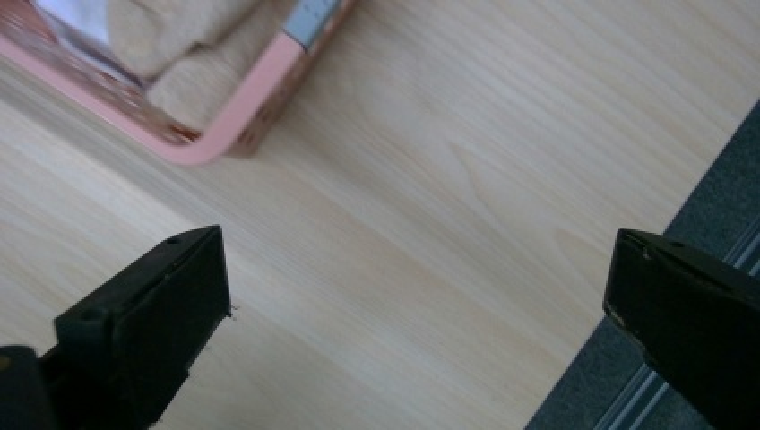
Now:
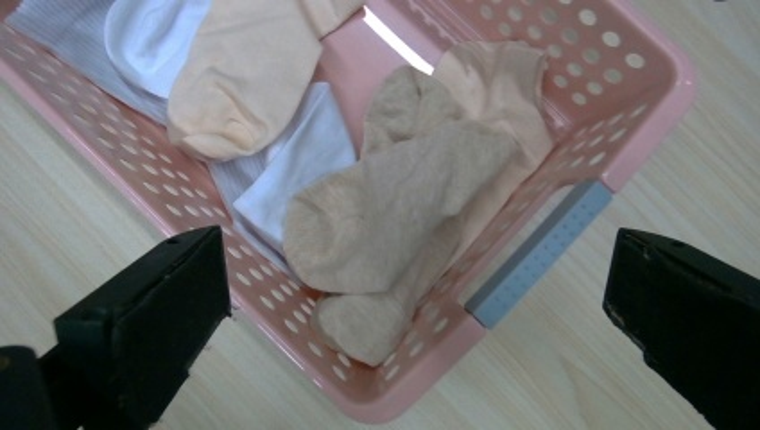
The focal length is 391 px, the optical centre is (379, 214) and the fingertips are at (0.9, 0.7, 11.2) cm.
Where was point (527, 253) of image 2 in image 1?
out of view
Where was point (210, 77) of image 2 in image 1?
out of view
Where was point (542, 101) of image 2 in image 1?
out of view
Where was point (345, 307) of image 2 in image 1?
[169, 76]
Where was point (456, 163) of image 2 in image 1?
out of view
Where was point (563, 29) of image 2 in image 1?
out of view
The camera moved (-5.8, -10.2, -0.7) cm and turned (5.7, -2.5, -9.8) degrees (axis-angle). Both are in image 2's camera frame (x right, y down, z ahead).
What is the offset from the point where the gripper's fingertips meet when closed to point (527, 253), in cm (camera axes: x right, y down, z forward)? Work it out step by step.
Match in image 1: out of view, so can't triangulate
Depth ~ 16.5 cm
Right of the camera = (x - centre x) * depth / focal length = (527 - 379) * 16.5 / 391 = 6.2 cm
Down from the camera = (y - centre y) * depth / focal length = (253 - 214) * 16.5 / 391 = 1.6 cm
From the fingertips = (right, down, depth) - fingertips = (6.2, 1.6, 16.5) - (0.9, 0.7, 11.2) = (5.3, 0.9, 5.3) cm
Is that point where the fingertips would close? no
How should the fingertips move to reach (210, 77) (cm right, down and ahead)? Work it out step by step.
Match in image 1: out of view, so can't triangulate
Depth ~ 22.6 cm
Right of the camera = (x - centre x) * depth / focal length = (210 - 379) * 22.6 / 391 = -9.8 cm
Down from the camera = (y - centre y) * depth / focal length = (77 - 214) * 22.6 / 391 = -7.9 cm
From the fingertips = (right, down, depth) - fingertips = (-9.8, -7.9, 22.6) - (0.9, 0.7, 11.2) = (-10.7, -8.6, 11.4) cm
Is that point where the fingertips would close? no
